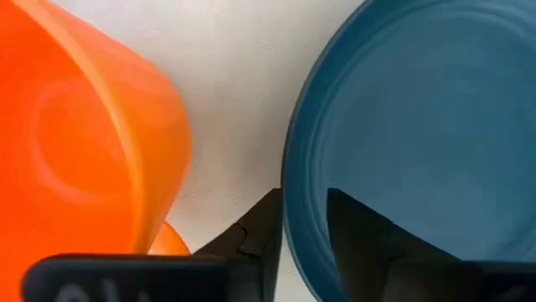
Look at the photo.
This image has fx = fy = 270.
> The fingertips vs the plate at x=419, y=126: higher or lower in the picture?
The fingertips are lower in the picture.
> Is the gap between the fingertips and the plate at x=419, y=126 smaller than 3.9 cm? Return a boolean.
false
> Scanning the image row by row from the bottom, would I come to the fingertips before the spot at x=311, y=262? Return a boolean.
False.
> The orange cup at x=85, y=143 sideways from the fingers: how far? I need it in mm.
Estimate: 97 mm to the left.
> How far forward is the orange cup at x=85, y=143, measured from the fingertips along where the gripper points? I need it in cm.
Around 2.3 cm to go.
